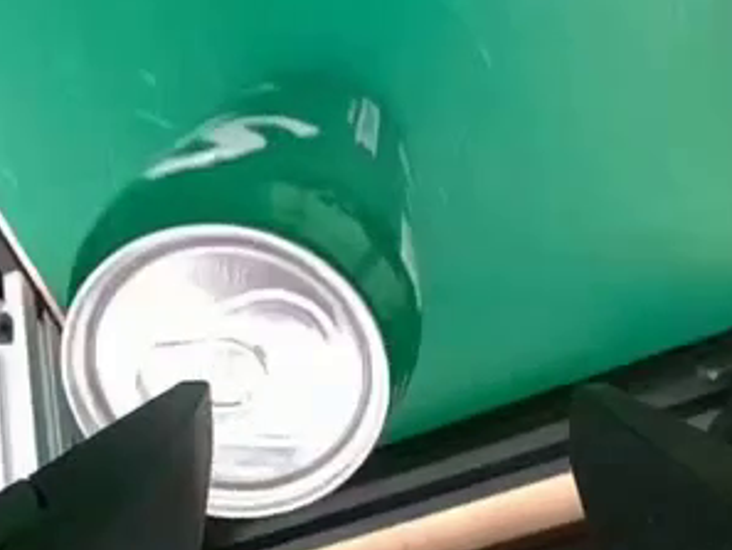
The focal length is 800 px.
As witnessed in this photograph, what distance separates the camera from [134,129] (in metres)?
0.24

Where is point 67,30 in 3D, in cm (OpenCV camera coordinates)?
(-8.9, -7.3, 23.4)

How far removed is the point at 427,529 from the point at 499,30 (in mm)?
173

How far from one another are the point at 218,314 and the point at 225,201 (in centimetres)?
1.8

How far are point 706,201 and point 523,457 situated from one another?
0.325 ft

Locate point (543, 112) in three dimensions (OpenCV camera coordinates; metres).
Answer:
(0.052, -0.048, 0.238)

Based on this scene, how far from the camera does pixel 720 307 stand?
0.849ft

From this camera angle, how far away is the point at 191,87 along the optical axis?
0.24 metres

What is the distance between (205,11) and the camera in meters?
0.23

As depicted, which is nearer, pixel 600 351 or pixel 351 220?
pixel 351 220

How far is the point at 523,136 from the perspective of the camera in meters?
0.24

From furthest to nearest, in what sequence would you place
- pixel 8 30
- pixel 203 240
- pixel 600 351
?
pixel 600 351 → pixel 8 30 → pixel 203 240

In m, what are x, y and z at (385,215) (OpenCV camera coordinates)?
(0.003, -0.011, 0.146)

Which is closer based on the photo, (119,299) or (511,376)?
(119,299)

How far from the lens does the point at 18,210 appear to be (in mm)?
257

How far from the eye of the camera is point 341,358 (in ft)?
0.42

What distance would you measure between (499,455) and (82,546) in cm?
21.6

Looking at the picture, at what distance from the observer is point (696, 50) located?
23.0 cm

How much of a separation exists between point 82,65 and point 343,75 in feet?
0.26

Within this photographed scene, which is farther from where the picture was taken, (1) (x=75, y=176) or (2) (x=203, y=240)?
(1) (x=75, y=176)

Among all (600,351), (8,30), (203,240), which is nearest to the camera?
(203,240)

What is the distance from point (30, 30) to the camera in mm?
235
